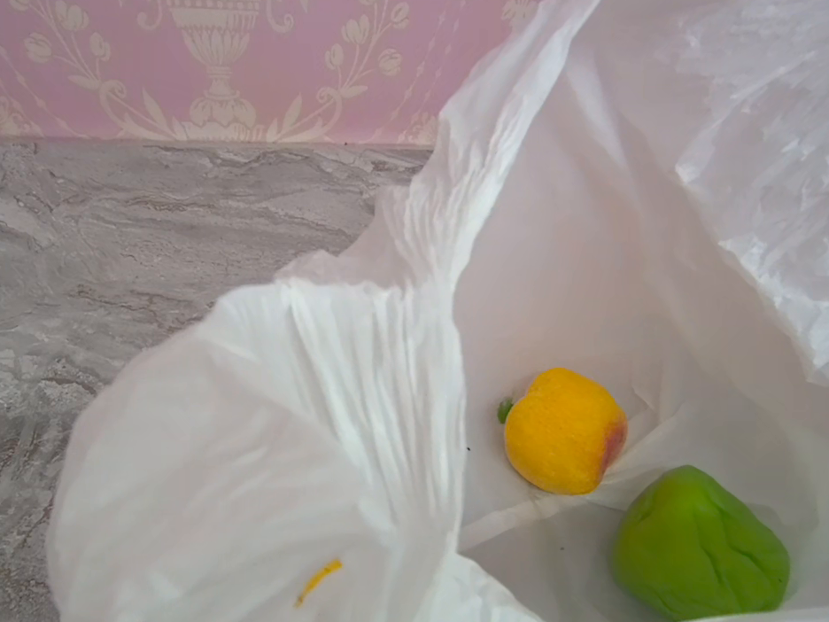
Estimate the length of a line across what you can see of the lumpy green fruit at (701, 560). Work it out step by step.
Actual size ≈ 6.4 cm
Opposite edges: (663, 616), (743, 502)
Size in the image = √((743 − 663)² + (616 − 502)²) = 139 px
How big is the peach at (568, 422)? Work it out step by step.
Actual size ≈ 6.5 cm
Opposite edges: (528, 482), (596, 381)
Size in the image = √((596 − 528)² + (482 − 381)²) = 122 px
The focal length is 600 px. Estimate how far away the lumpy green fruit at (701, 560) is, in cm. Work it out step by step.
Distance from the camera = focal length × actual size ÷ size in the image = 600 × 6.4 ÷ 139 = 27.6 cm
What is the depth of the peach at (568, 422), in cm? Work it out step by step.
Distance from the camera = focal length × actual size ÷ size in the image = 600 × 6.5 ÷ 122 = 32.0 cm
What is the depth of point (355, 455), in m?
0.121
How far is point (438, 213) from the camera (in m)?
0.135
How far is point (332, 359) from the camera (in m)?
0.126
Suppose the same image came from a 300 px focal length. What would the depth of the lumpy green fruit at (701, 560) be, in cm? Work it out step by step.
Distance from the camera = focal length × actual size ÷ size in the image = 300 × 6.4 ÷ 139 = 13.8 cm
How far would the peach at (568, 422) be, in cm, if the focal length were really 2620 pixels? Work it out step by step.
Distance from the camera = focal length × actual size ÷ size in the image = 2620 × 6.5 ÷ 122 = 139.6 cm
